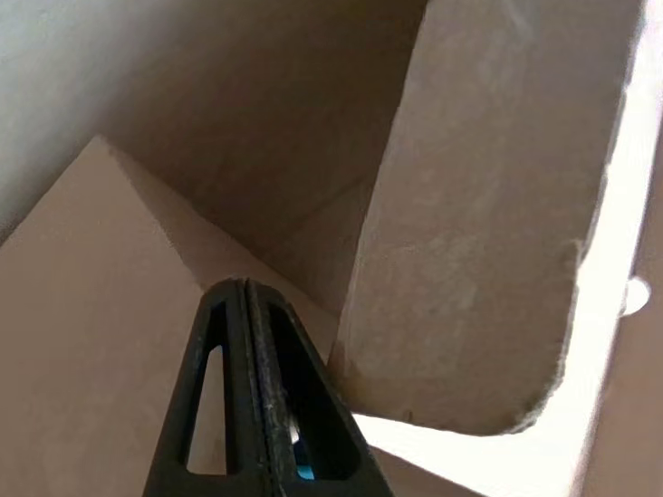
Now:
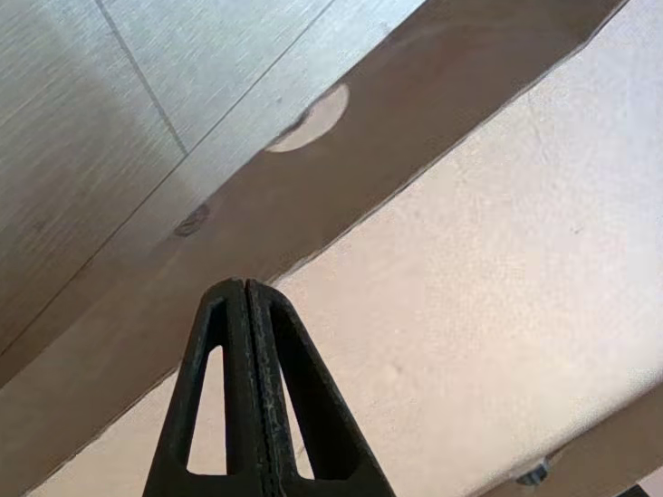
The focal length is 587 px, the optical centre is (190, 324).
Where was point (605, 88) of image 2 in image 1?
out of view
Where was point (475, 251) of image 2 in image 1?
out of view
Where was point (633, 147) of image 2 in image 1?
out of view
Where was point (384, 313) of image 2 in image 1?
out of view
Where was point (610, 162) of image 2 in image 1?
out of view
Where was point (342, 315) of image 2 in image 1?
out of view
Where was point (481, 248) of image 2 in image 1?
out of view
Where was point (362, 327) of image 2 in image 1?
out of view
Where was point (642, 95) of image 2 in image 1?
out of view
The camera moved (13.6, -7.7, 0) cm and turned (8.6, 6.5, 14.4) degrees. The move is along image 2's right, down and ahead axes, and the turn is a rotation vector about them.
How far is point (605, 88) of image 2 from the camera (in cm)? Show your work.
In image 1: out of view, so can't triangulate
Depth ≈ 18.6 cm
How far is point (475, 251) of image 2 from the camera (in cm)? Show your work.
In image 1: out of view, so can't triangulate
Depth ≈ 22.3 cm
